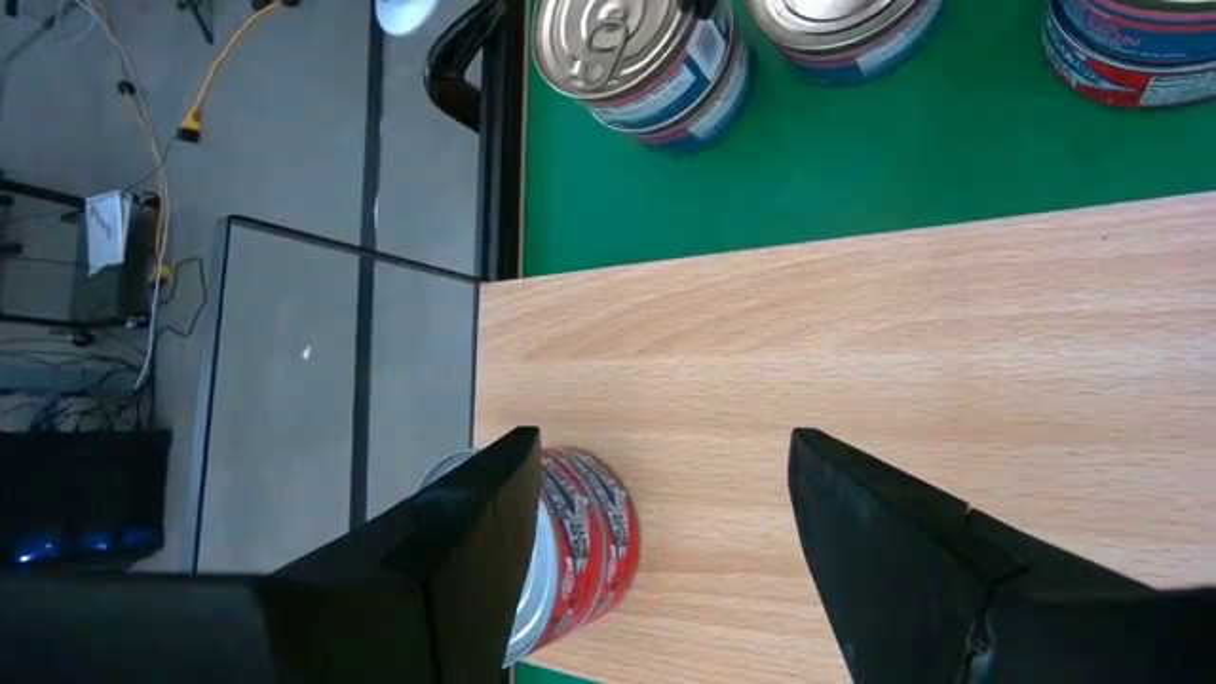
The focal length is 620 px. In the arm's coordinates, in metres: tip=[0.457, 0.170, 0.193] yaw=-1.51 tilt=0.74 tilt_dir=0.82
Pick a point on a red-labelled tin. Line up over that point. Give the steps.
Red-labelled tin: at (580, 542)
Going straight down, the gripper lands at: (854, 451)
Gap right in the image ≈ -0.091 m
Gap up in the image ≈ -0.035 m
Image right, in the arm's axes = (cos(yaw), sin(yaw)) = (cos(-1.51), sin(-1.51)) = (0.061, -0.998)
Image up, in the arm's axes = (-sin(yaw), cos(yaw)) = (0.998, 0.061)
Move = gap right × image right + gap up × image up = -0.091 × (0.061, -0.998) + (-0.035) × (0.998, 0.061) = (-0.040, 0.089) m
Goal = tip + move = (0.457, 0.170) + (-0.040, 0.089) = (0.417, 0.259) m
Length of the move = √((-0.040)² + 0.089²) = 0.098 m
Already lined up (within 0.02 m)? 0.098 ≥ 0.02, so no
